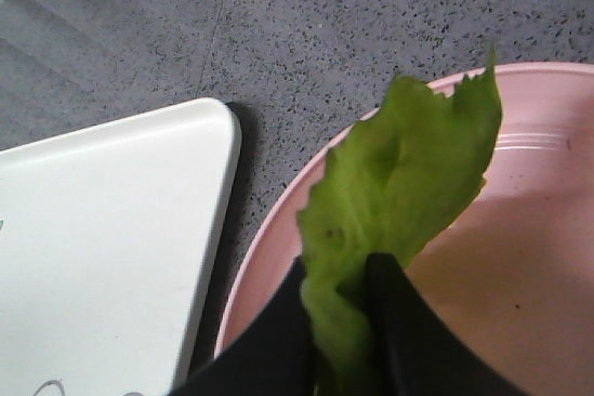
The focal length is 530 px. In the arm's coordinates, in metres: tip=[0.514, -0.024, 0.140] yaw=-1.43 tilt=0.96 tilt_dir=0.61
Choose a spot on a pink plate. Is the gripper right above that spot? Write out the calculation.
Pink plate: at (561, 275)
Going straight down, the gripper lands at: (468, 338)
Error right in the image ≈ 0.033 m
Error up in the image ≈ 0.018 m
Image right, in the arm's axes = (cos(yaw), sin(yaw)) = (cos(-1.43), sin(-1.43)) = (0.140, -0.990)
Image up, in the arm's axes = (-sin(yaw), cos(yaw)) = (0.990, 0.140)
Move = error right × image right + error up × image up = 0.033 × (0.140, -0.990) + 0.018 × (0.990, 0.140) = (0.022, -0.030) m
New position = tip + move = (0.514, -0.024) + (0.022, -0.030) = (0.536, -0.054) m
Distance to move = √(0.022² + (-0.030)²) = 0.037 m
Lined up (within 0.02 m)? 0.037 ≥ 0.02, so no
